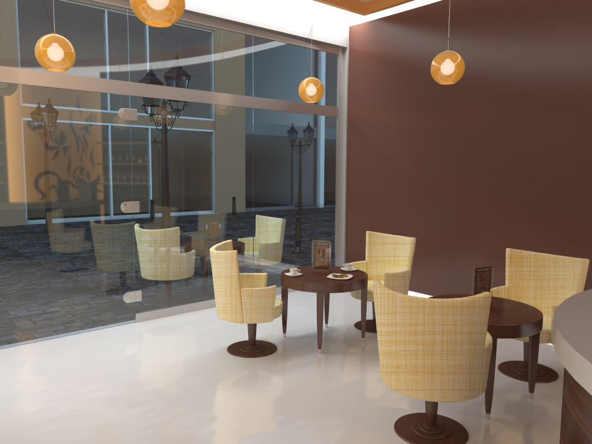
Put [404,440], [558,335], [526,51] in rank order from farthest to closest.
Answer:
[526,51]
[404,440]
[558,335]

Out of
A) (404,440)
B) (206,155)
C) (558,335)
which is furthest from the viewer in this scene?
(206,155)

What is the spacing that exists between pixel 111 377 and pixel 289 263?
3361 millimetres

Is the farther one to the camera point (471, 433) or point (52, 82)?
point (52, 82)

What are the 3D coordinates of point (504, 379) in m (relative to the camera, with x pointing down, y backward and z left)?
(1.30, -4.25, -1.73)

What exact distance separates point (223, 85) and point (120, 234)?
218 cm

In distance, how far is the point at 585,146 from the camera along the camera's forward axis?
16.4 feet

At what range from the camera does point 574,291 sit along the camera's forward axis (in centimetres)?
426

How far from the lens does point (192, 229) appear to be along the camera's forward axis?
6138 mm

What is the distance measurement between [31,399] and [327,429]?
2.22 meters

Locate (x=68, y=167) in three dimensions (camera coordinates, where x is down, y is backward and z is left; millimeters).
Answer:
(-548, -5146, 2283)

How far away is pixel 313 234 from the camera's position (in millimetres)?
7458

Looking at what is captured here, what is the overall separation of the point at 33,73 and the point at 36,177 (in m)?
0.98

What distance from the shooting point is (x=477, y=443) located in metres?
3.25

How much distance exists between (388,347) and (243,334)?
2.48 meters

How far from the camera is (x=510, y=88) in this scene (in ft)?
18.5

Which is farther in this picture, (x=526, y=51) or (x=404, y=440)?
(x=526, y=51)

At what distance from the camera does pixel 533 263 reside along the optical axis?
4.63 meters

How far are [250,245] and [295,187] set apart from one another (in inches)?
42.3

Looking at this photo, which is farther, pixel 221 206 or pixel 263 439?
pixel 221 206

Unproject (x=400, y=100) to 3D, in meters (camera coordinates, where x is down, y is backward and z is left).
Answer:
(-1.63, -6.86, -1.40)

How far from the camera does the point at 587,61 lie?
16.2 feet

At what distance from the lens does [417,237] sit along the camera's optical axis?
267 inches
